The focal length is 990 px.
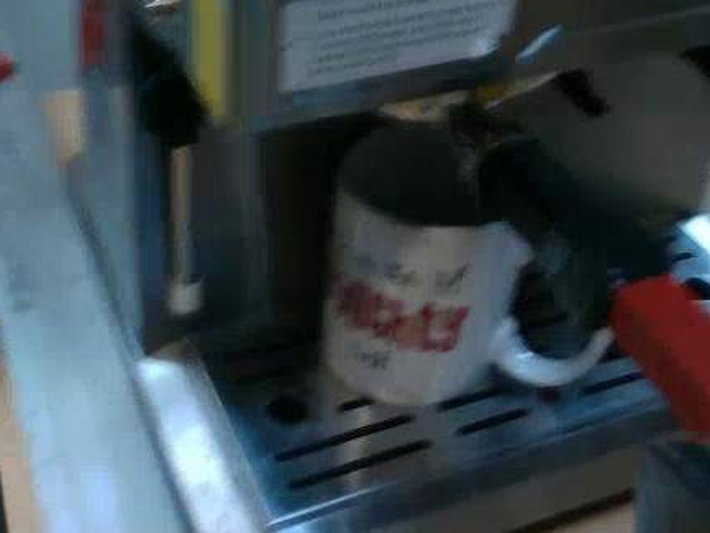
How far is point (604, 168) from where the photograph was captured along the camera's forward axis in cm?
50.1

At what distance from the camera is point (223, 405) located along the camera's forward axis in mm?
415

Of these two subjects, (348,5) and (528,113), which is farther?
(528,113)

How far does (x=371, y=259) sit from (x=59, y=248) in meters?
0.197

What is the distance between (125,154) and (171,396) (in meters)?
0.105

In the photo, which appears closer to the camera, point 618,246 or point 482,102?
point 618,246

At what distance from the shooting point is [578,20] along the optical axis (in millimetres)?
287

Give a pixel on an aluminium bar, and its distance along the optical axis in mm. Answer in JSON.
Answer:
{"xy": [38, 371], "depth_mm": 431}

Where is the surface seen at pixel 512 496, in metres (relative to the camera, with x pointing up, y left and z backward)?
(-0.094, -0.064, -0.409)

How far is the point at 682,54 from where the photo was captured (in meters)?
0.422

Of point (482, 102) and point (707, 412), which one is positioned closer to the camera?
point (707, 412)

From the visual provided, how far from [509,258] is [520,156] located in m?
0.080

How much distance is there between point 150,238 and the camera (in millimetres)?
408

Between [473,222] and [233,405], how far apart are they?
12.7cm

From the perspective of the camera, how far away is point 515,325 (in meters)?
0.466

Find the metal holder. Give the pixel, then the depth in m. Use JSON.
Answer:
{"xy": [505, 168], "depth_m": 0.314}

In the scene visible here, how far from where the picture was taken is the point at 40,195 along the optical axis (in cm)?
53.7

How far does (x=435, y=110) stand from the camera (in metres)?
0.341

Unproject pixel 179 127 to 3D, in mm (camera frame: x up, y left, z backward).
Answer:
(52, 65, -369)

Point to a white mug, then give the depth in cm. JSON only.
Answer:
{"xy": [407, 299], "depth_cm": 38.7}

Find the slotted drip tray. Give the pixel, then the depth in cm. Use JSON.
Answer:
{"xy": [423, 446], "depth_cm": 41.2}
